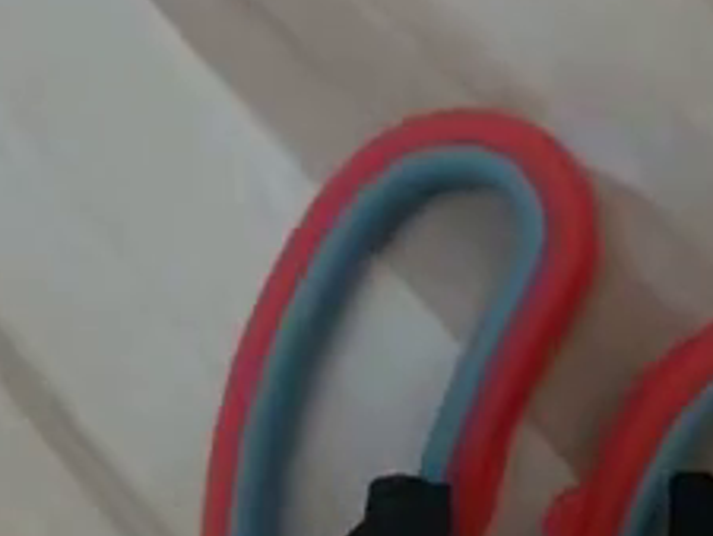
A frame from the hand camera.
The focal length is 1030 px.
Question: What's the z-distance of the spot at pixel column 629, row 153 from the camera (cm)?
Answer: It's roughly 11 centimeters from the lens.

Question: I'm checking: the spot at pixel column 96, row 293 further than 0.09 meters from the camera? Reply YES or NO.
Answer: YES

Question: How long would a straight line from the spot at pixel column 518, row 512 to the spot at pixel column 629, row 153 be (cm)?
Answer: It comes to 4 centimeters.

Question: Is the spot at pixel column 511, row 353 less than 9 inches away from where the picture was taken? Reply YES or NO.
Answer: YES

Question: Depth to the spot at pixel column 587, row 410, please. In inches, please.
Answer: The spot at pixel column 587, row 410 sits about 4 inches away.

